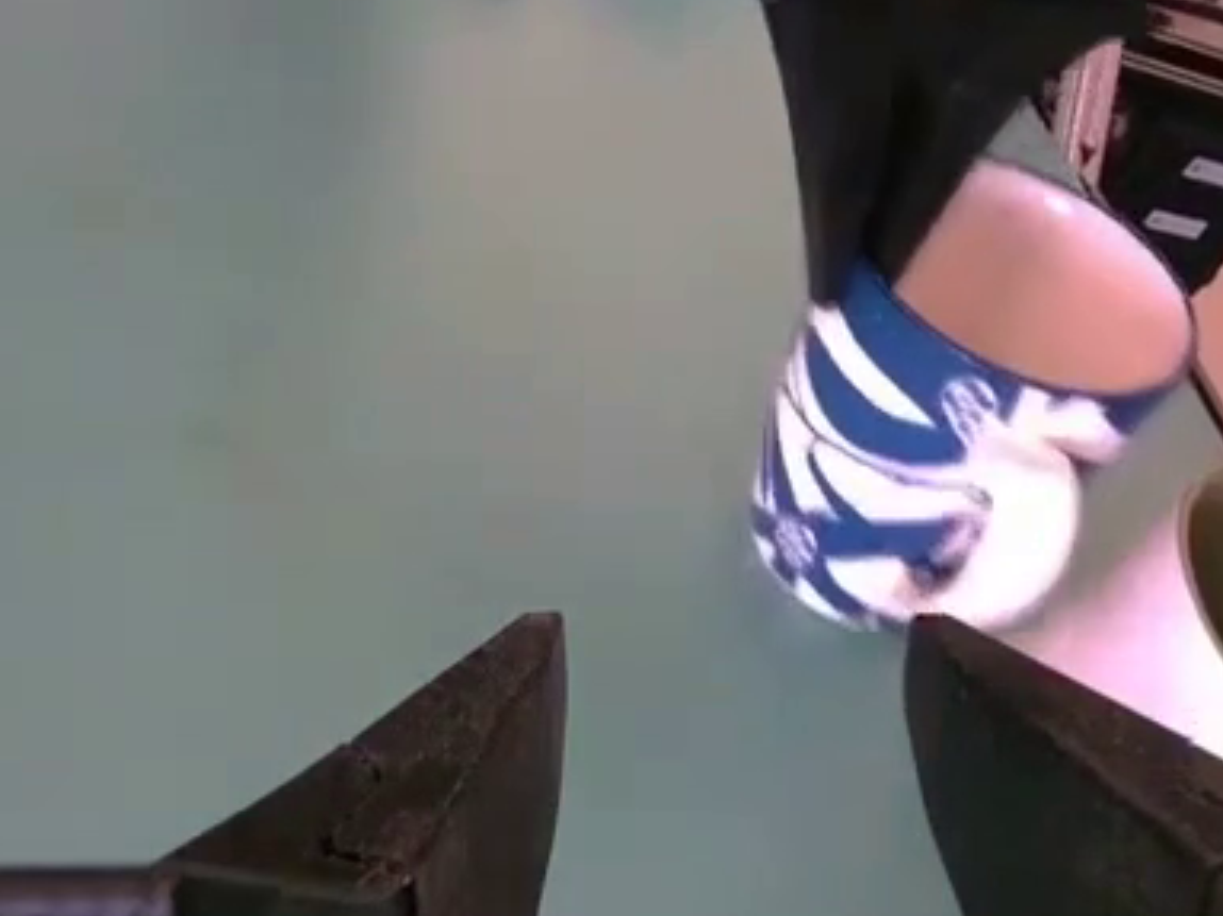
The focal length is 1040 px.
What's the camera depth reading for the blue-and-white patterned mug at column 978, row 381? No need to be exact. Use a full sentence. The blue-and-white patterned mug at column 978, row 381 sits 201 mm from the camera.
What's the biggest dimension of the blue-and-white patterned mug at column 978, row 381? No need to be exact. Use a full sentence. The estimate for the length of the blue-and-white patterned mug at column 978, row 381 is 119 mm.
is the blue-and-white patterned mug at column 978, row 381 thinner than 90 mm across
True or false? True.
